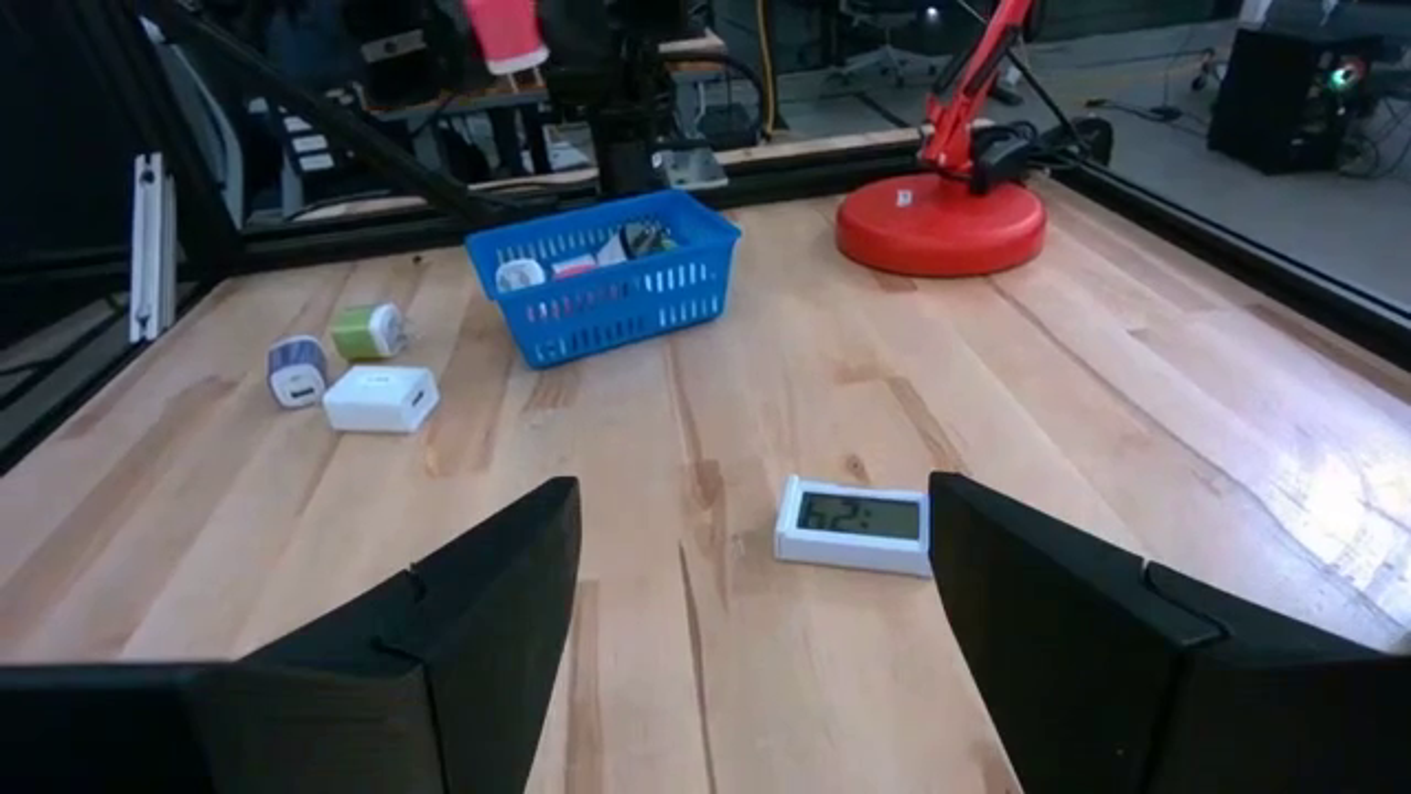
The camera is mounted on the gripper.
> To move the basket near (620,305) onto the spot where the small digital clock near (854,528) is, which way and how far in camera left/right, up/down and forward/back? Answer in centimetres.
right: 10.6, down: 10.3, back: 14.2
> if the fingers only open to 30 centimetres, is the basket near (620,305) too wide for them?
nope
